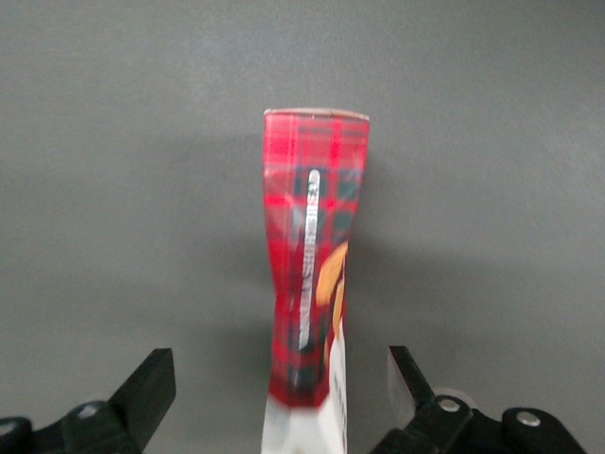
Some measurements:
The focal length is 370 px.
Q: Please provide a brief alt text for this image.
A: Red tartan package between black gripper fingers
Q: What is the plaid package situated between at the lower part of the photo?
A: The two black gripper fingers
Q: Does the red cookie box at (312, 246) appear on the left or right relative to the tool tip?
A: Right
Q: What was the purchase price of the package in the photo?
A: The purchase price cannot be determined from this photo.
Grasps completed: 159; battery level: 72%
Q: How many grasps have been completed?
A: 159 grasps
